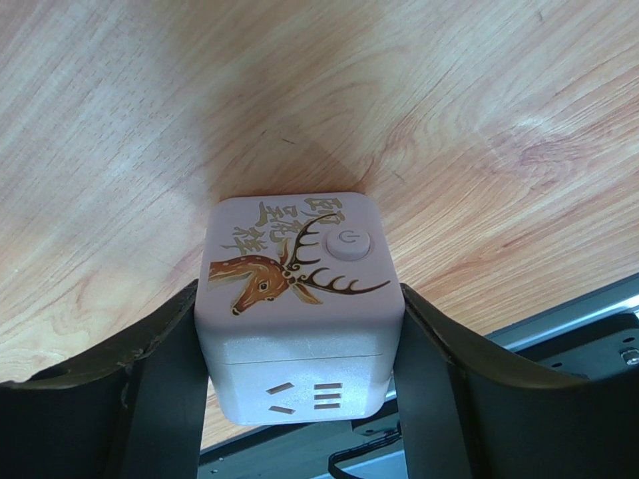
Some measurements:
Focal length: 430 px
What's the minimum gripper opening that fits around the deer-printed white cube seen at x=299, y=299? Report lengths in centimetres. Roughly 5.4 cm.
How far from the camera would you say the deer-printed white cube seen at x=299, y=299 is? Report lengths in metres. Roughly 0.111 m.
